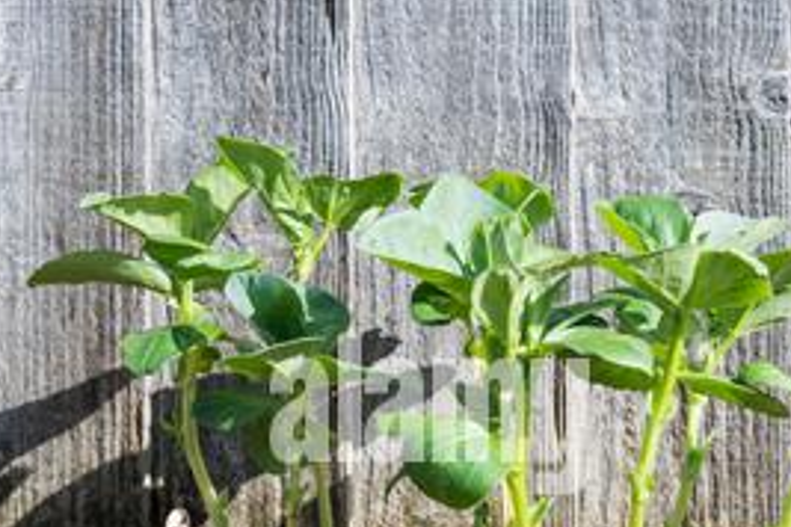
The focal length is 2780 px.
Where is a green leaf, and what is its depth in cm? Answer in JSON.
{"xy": [102, 270], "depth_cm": 95.5}
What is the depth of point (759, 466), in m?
1.161
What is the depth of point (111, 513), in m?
1.170
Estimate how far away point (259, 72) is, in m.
1.134
